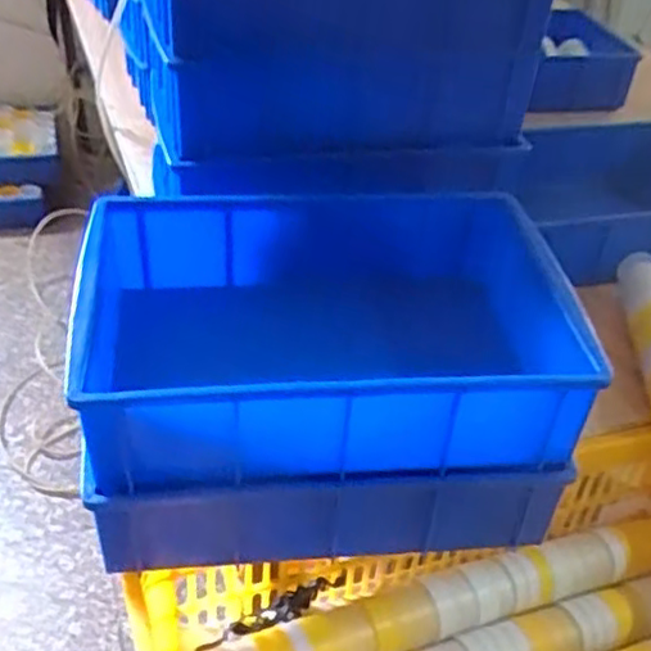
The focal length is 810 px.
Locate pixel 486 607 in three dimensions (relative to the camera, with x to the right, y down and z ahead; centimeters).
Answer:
(16.2, 28.5, 79.9)

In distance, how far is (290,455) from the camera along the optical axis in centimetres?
62.4

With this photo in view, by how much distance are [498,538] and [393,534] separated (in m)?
0.09

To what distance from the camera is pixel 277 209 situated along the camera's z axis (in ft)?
2.55

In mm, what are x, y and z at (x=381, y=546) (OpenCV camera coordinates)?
(49, 191, 689)

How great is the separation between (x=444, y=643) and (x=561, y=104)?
1126mm

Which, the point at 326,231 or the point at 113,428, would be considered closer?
the point at 113,428

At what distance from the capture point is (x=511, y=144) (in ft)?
2.95

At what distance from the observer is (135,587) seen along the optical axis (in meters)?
0.66

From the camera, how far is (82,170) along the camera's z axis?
2.60 m

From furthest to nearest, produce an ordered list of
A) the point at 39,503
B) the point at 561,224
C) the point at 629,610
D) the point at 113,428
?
1. the point at 39,503
2. the point at 561,224
3. the point at 629,610
4. the point at 113,428

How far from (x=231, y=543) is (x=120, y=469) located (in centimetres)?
12.4

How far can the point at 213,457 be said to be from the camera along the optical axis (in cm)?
61.3

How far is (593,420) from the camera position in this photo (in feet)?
2.90

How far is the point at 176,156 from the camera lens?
0.86 m

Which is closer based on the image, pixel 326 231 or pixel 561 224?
pixel 326 231

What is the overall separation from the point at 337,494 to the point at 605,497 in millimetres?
405

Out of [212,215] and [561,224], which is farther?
[561,224]

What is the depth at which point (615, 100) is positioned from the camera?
61.63 inches

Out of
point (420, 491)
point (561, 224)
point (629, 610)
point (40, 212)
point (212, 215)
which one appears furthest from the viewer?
point (40, 212)

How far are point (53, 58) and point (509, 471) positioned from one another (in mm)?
2339

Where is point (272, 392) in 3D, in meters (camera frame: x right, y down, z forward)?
(-0.037, 0.047, 0.564)

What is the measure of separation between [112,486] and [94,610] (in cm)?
99.9
